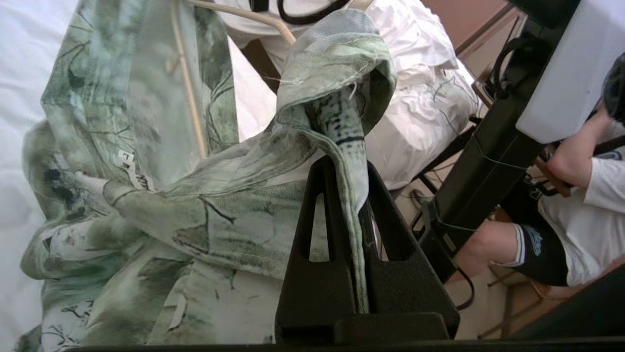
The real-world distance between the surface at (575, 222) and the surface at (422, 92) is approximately 0.665 m.
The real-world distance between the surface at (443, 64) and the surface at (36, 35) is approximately 1.335 m.
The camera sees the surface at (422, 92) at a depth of 1.152 m.
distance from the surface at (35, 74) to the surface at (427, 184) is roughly 1.838 m
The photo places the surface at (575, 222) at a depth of 1.038 m.
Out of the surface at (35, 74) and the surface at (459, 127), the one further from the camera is the surface at (459, 127).
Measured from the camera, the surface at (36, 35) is 0.473 m away.
